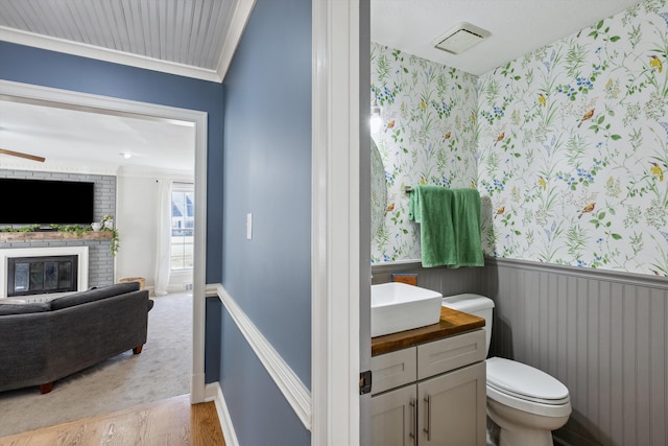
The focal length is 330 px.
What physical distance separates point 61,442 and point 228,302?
50.1 inches

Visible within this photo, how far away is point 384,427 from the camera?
1.18 meters

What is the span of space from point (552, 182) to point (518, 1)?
103 cm

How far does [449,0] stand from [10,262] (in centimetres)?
697

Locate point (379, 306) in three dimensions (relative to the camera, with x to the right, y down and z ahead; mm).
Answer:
(169, 311, 1212)

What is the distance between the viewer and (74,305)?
2.68 m

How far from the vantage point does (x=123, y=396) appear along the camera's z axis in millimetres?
2459

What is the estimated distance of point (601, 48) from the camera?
1784 millimetres

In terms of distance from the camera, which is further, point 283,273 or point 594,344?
point 594,344

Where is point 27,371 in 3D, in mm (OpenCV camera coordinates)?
(-2305, 1115, 2445)

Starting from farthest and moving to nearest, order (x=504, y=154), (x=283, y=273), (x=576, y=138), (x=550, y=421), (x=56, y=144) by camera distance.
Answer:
(x=56, y=144) > (x=504, y=154) > (x=576, y=138) > (x=550, y=421) > (x=283, y=273)

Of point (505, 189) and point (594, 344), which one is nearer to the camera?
point (594, 344)

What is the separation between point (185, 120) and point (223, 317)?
4.52ft

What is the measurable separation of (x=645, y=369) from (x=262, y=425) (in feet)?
6.05

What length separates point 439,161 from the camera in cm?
223

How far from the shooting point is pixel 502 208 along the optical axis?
2.29m

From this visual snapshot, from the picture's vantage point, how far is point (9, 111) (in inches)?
119

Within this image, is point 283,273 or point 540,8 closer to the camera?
point 283,273

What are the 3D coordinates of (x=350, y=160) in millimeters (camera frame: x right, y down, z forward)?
(38, -147, 762)

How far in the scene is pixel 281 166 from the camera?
3.56 ft

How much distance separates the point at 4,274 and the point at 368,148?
22.7ft

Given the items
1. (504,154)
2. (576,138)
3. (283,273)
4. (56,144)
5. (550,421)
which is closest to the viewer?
(283,273)

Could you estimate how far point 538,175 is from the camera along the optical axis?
2.08 meters
